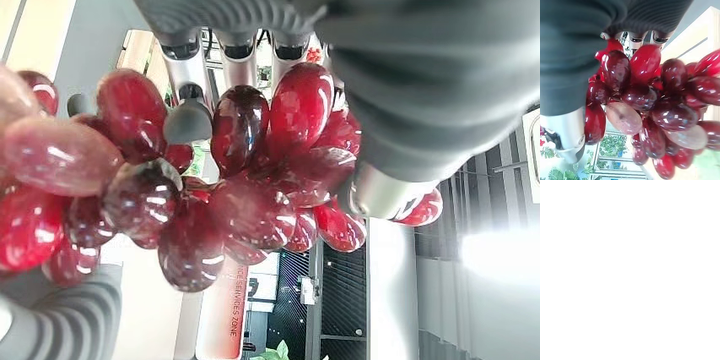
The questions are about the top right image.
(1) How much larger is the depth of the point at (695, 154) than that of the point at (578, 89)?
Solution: 6.2 cm.
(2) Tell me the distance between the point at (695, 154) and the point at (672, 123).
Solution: 6.2 cm.
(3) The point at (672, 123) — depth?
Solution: 8.1 cm.
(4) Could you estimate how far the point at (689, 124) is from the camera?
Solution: 8.0 cm.
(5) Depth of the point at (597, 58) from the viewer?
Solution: 9.1 cm.
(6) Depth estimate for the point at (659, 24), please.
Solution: 8.0 cm.
